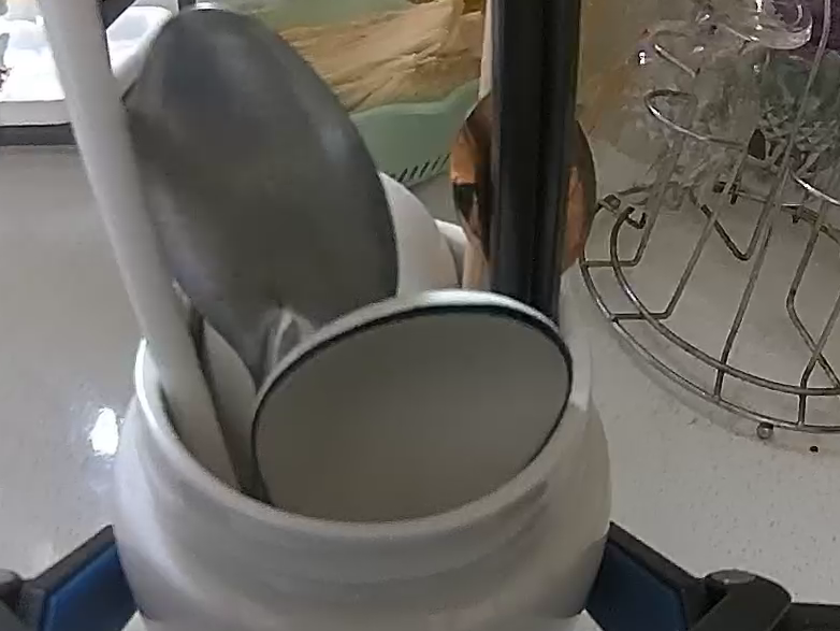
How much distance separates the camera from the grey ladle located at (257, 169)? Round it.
Close to 9 cm.

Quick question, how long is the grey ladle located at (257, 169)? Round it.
4 cm, roughly.

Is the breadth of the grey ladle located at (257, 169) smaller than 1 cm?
no

